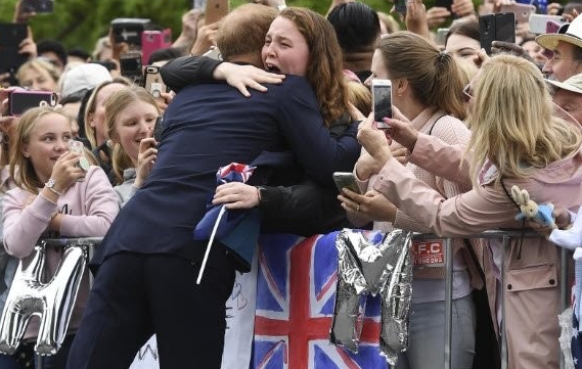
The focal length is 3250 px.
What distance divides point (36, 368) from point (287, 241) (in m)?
2.20

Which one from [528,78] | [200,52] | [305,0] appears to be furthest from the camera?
[305,0]

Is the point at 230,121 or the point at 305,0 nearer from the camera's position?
the point at 230,121

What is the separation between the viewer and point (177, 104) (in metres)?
14.5

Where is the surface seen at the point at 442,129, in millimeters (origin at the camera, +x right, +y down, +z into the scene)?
(694, -253, 14931)

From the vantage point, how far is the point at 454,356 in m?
14.4

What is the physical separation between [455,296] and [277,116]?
121 centimetres

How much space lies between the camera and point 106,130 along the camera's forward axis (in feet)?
59.4

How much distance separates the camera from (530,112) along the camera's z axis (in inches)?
544

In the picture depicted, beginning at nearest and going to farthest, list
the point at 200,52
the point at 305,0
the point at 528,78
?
1. the point at 528,78
2. the point at 200,52
3. the point at 305,0

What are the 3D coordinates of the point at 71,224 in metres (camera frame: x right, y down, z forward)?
(-1.11, 0.20, 16.45)

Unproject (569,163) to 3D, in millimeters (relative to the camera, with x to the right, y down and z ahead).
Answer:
(1185, -91, 13862)

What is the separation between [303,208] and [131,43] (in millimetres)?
10583

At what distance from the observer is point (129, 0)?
41209 millimetres

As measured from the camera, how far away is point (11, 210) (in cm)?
1676

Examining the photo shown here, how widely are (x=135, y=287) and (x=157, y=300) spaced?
171mm

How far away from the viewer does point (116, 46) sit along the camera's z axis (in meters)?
25.2

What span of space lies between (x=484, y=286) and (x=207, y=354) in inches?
65.5

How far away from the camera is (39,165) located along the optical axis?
17356mm

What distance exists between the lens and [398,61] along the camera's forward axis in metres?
15.0

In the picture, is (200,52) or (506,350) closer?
(506,350)

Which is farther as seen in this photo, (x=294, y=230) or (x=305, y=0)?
(x=305, y=0)

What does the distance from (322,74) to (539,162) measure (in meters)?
1.27
